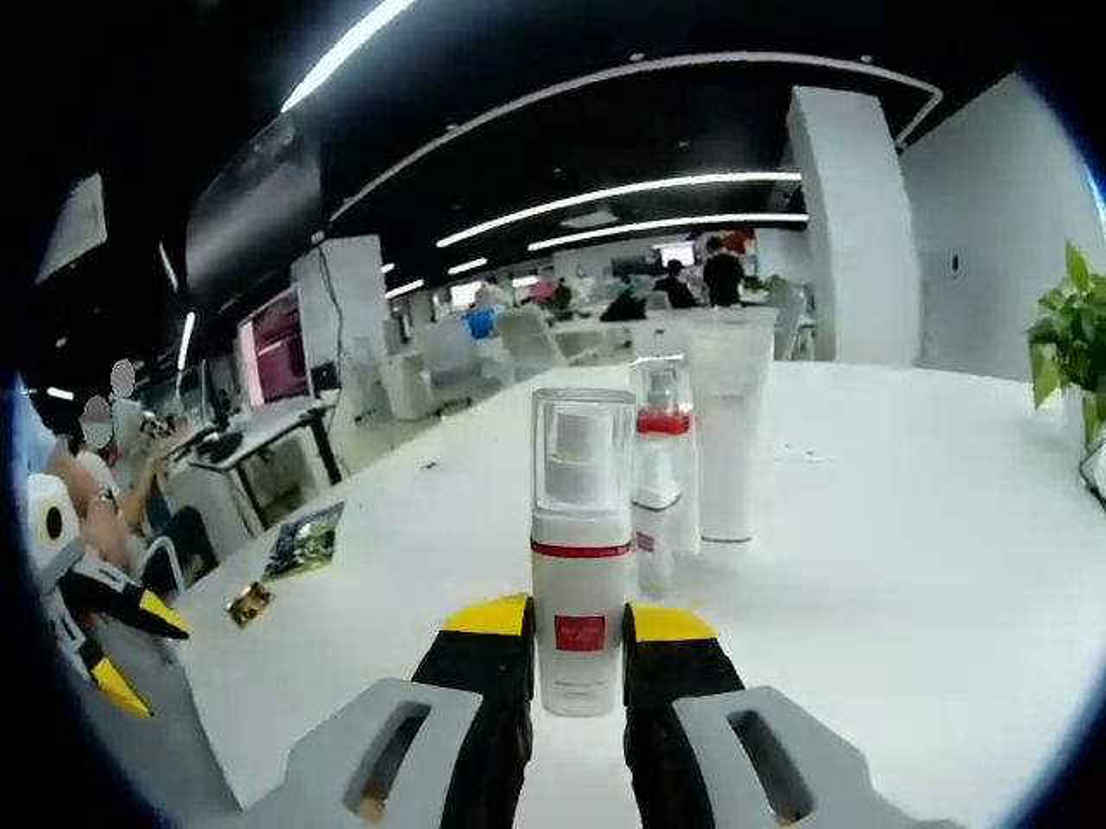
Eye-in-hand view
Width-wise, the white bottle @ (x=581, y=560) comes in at 1 inch.
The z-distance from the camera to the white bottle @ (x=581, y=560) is 4 inches.
